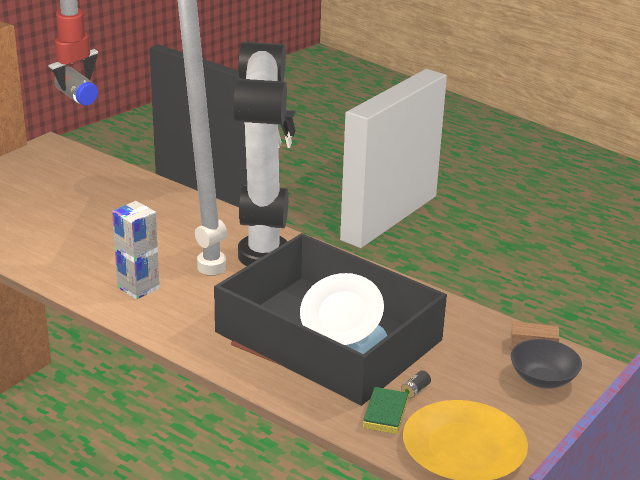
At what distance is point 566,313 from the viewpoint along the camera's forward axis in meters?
4.045

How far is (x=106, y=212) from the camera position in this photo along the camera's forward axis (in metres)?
2.994

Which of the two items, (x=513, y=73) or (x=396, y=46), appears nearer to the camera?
(x=513, y=73)

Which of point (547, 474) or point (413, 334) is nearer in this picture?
point (547, 474)

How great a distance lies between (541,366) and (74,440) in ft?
5.074

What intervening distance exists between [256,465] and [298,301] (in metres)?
0.850

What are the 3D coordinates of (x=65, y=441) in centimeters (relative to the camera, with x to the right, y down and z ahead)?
(-74.5, 59.0, 339.2)

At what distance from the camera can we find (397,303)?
8.447 ft

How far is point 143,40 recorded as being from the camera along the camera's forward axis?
532.0cm

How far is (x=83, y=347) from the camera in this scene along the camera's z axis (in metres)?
3.795

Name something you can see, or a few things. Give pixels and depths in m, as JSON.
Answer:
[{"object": "sponge", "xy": [385, 410], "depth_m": 2.290}, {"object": "jar", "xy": [78, 87], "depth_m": 2.870}]

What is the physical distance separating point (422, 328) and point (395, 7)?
3.594m

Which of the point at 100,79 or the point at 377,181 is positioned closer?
the point at 377,181

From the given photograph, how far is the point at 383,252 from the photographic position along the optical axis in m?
4.368

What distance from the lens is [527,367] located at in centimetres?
245.6

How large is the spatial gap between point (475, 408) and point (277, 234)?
0.708 metres

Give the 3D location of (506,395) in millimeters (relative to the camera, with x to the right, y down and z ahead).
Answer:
(383, 320, 2381)

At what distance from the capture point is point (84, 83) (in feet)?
9.418
